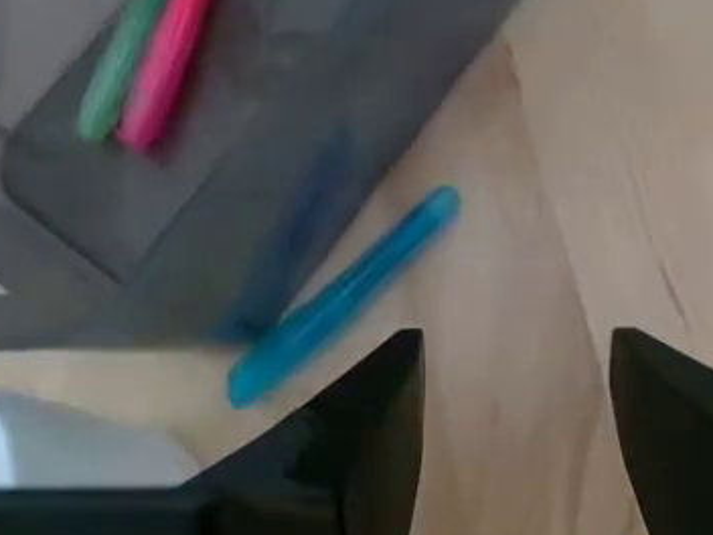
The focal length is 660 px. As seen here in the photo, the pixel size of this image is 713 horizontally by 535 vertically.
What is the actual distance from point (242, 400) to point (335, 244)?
2.12 inches

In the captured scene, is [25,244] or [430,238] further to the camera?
[25,244]

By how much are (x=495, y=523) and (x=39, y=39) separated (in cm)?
23.3

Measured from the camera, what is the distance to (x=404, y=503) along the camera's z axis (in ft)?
0.29

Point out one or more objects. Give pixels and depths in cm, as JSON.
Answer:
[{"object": "loose blue marker", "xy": [341, 292], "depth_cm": 19.8}]

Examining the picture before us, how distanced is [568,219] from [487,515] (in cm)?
8.9

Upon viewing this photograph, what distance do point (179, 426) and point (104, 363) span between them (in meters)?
0.03

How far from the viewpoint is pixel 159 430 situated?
204mm

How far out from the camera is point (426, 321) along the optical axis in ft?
0.64

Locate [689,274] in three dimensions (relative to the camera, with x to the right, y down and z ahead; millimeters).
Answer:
(98, 2, 180)

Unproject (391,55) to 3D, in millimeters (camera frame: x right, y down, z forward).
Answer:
(10, -55, 169)

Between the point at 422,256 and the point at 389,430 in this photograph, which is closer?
the point at 389,430

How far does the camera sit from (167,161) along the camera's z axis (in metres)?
0.23

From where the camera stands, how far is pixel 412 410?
3.55 inches

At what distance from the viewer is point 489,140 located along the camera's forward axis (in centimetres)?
20.7

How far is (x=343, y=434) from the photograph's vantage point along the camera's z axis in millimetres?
71

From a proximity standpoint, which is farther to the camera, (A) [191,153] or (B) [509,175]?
(A) [191,153]

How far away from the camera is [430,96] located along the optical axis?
204mm
